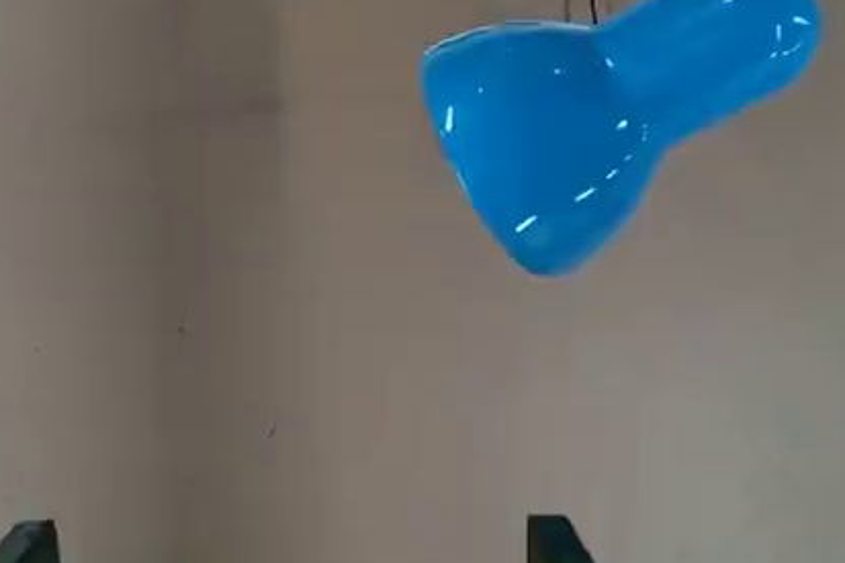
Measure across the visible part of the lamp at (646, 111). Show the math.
Actual size ≈ 12.6 cm
Edge pixels: (455, 170), (807, 63)
Size in the image = √((807 - 455)² + (170 - 63)²) = 368 px
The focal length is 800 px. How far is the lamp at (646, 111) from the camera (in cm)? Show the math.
Distance from the camera = focal length · actual size / size in the image = 800 · 12.6 / 368 = 27.4 cm
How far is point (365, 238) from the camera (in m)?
0.591
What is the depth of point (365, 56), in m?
0.601
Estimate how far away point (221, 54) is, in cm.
59.8
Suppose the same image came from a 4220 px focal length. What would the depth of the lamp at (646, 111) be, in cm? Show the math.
Distance from the camera = focal length · actual size / size in the image = 4220 · 12.6 / 368 = 144.5 cm
